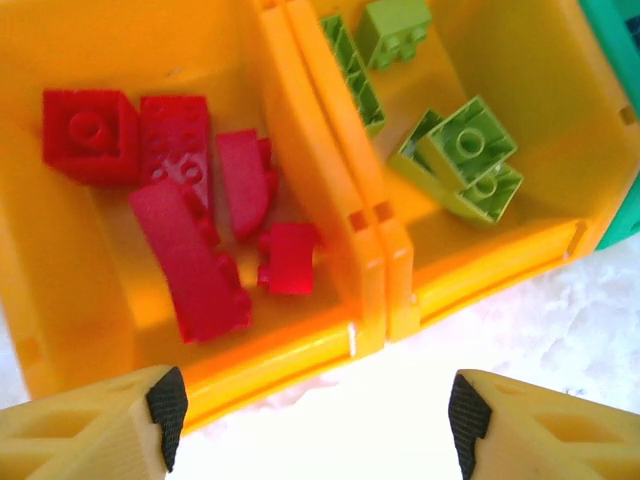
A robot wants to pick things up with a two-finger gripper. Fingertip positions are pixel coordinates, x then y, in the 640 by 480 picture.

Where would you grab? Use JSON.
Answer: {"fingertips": [[151, 282], [253, 240]]}

